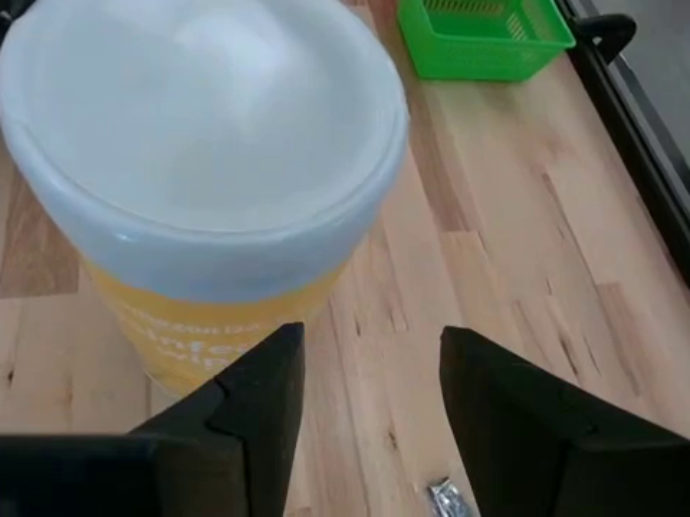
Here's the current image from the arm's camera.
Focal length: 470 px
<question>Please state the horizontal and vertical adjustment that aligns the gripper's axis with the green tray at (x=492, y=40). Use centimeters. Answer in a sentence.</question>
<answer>The in-plane displacement from the gripper axis to the green tray at (x=492, y=40) amounts to 13.4 centimeters right and 9.4 centimeters up.</answer>
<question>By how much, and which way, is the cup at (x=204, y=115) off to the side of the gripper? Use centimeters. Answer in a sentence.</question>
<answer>The left/right gap between the gripper fingers and the cup at (x=204, y=115) measures 4.2 centimeters left.</answer>
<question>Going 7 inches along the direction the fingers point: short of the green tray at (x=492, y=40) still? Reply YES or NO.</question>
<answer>YES.</answer>
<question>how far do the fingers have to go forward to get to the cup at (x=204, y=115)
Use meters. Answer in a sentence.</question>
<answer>In the gripper's forward direction, the gap from the tips to the cup at (x=204, y=115) measures 0.027 meters.</answer>
